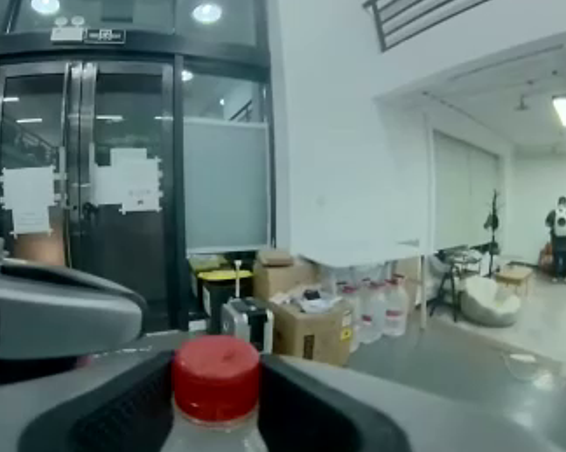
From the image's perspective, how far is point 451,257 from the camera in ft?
12.93

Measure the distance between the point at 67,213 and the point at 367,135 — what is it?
306.3 cm

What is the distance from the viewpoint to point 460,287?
335.5 cm

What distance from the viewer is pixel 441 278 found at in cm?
350.6

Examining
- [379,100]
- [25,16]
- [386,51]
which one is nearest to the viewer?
[25,16]

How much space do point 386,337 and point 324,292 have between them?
0.89 m

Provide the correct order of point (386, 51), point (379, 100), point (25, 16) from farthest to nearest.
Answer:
1. point (379, 100)
2. point (386, 51)
3. point (25, 16)

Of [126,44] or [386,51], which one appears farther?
[386,51]

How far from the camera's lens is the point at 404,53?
2.46 m

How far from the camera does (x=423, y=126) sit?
3.48 metres

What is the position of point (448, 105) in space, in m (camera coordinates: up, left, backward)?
(1.787, -2.581, -3.654)

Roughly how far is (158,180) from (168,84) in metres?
0.89

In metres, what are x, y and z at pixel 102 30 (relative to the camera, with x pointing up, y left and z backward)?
(1.730, 1.463, -1.590)

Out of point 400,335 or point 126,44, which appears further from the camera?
point 400,335

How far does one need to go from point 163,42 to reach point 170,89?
457 mm

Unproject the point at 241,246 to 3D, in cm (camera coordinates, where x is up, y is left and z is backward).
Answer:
(-20.7, 39.7, -255.0)

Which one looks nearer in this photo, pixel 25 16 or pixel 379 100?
pixel 25 16

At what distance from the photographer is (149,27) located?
189.2 cm

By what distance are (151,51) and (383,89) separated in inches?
95.71

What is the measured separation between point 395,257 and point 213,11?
2.94 m

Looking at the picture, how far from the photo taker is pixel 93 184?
1.77m

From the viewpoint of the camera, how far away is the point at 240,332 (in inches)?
56.79

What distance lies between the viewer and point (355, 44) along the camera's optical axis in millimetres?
2729
